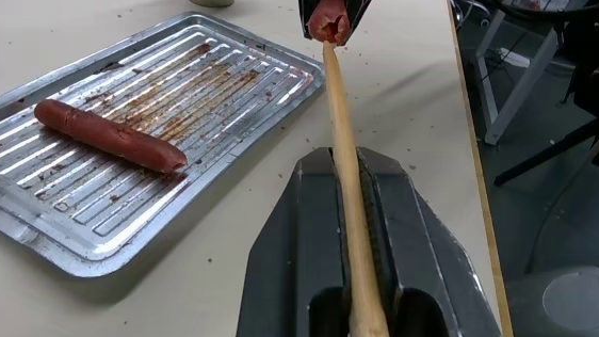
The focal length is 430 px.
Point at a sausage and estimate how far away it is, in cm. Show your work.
Location: (104, 134)
Edge pixels: (105, 150), (116, 122)
Size in pixels = √((116 - 105)² + (150 - 122)²) = 30 px
Real size ≈ 1.6 cm
Depth = focal length × real size / size in pixels = 430 × 1.6 / 30 = 22.9 cm
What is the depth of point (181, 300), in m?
0.175
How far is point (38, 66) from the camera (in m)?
0.288
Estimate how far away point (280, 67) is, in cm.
33.7
